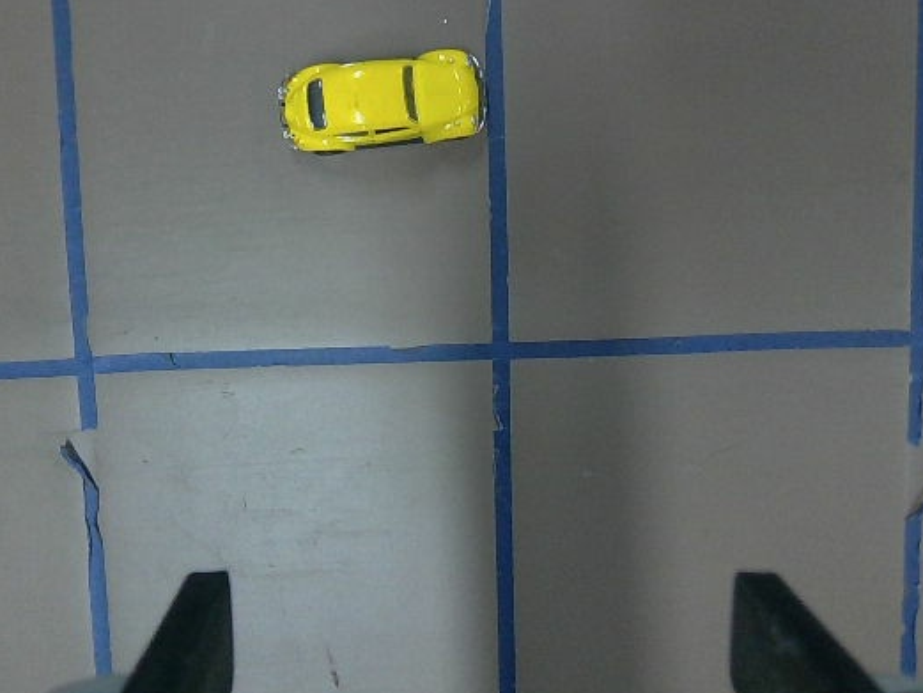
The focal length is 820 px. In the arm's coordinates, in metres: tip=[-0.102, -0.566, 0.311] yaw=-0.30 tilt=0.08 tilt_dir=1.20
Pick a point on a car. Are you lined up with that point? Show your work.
Car: pixel (429, 98)
Spot straight below the gripper: (436, 378)
Offset right in the picture ≈ -0.001 m
Offset up in the picture ≈ 0.152 m
Picture right, in the arm's axes = (cos(yaw), sin(yaw)) = (cos(-0.30), sin(-0.30)) = (0.955, -0.296)
Picture up, in the arm's axes = (-sin(yaw), cos(yaw)) = (0.296, 0.955)
Move = offset right · picture right + offset up · picture up = -0.001 · (0.955, -0.296) + 0.152 · (0.296, 0.955) = (0.044, 0.145) m
Target = tip + move = (-0.102, -0.566) + (0.044, 0.145) = (-0.058, -0.421) m
Length of the move = √(0.044² + 0.145²) = 0.152 m
Lined up (within 0.02 m)? 0.152 ≥ 0.02, so no
